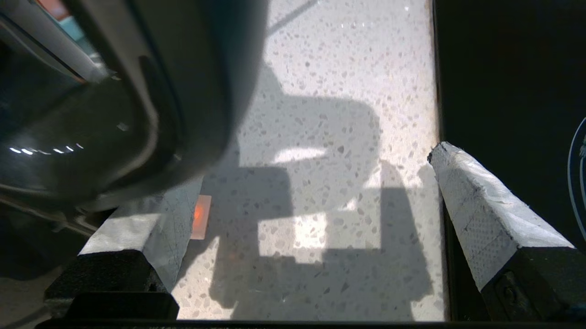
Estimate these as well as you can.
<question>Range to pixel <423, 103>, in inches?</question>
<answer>7.2 in</answer>
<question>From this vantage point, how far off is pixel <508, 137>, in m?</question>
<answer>0.168 m</answer>
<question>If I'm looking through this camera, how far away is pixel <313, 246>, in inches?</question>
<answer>5.9 in</answer>
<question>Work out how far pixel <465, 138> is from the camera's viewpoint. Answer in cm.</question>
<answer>16.9 cm</answer>
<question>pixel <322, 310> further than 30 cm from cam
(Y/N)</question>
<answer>N</answer>
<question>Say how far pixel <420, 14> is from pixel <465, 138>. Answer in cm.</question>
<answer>11.0 cm</answer>
